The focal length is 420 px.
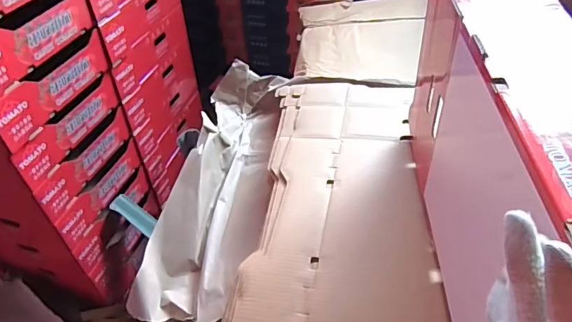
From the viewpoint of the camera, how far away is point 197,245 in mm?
767

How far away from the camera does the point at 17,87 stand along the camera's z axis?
0.76 metres

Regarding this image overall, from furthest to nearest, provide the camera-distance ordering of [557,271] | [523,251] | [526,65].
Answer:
[526,65] > [523,251] > [557,271]

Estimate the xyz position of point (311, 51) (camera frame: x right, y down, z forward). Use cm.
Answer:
(7.2, -30.5, 118.0)

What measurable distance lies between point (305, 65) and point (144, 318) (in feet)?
2.42

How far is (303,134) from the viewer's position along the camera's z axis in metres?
0.81

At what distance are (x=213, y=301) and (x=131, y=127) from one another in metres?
0.60

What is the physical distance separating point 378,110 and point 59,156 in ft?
2.20

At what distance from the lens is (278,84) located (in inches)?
39.06

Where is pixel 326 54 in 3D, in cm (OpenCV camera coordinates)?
(11.0, -28.9, 115.4)

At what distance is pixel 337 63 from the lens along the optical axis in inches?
43.98

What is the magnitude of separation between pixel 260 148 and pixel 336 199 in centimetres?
28.9

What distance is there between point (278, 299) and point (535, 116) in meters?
0.38

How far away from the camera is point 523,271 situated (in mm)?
222

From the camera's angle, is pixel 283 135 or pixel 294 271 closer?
pixel 294 271

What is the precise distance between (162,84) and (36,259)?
1.884ft

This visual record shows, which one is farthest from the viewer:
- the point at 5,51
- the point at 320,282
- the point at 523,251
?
the point at 5,51

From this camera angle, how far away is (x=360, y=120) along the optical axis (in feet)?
2.68

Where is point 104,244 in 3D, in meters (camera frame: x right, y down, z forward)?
(-0.468, 0.215, 1.088)

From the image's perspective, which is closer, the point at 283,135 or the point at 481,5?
the point at 481,5

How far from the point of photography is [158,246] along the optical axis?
75.0cm

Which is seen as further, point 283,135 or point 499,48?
point 283,135

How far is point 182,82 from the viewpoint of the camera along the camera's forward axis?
1.36 m
